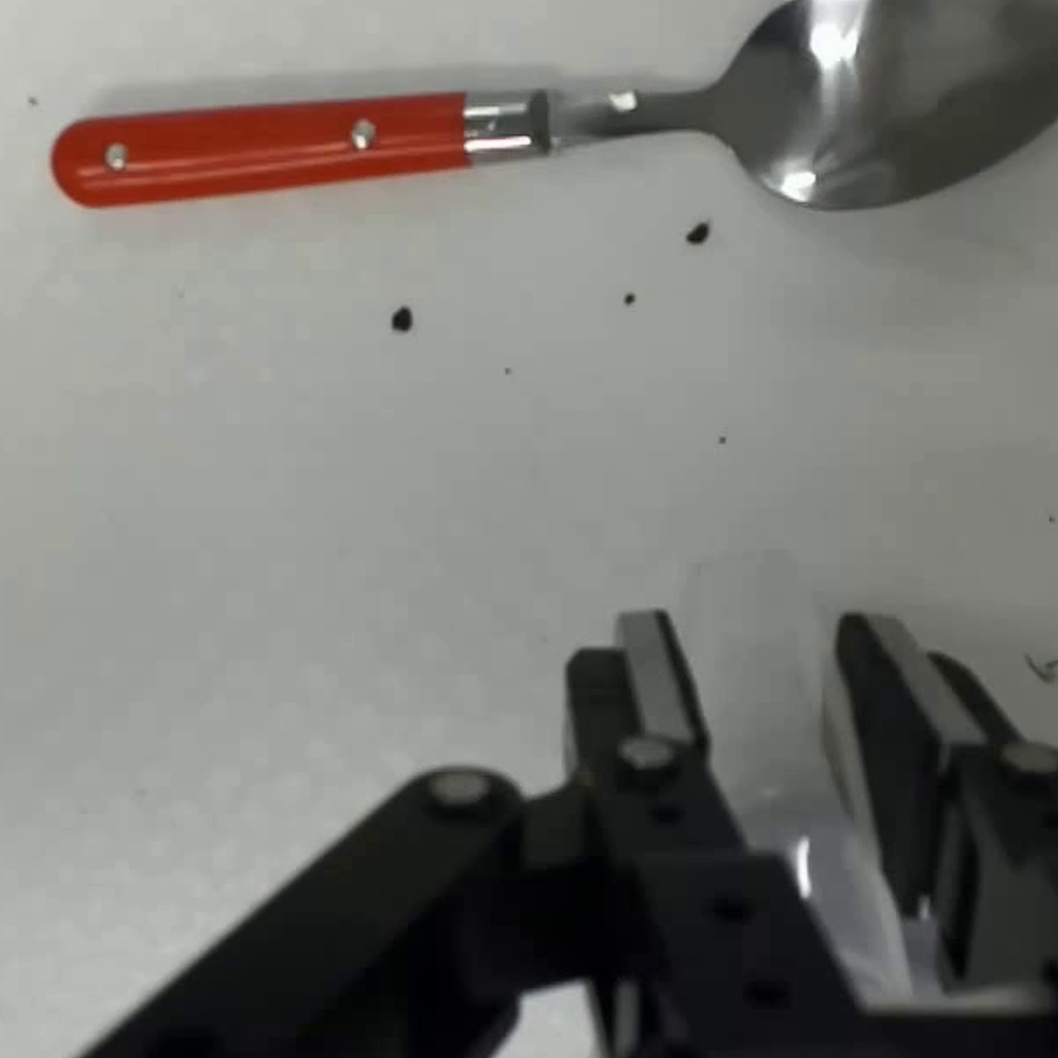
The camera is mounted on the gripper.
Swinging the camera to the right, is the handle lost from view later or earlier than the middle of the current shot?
earlier

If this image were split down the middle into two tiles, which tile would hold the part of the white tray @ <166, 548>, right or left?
left

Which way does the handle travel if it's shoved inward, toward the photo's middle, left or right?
right

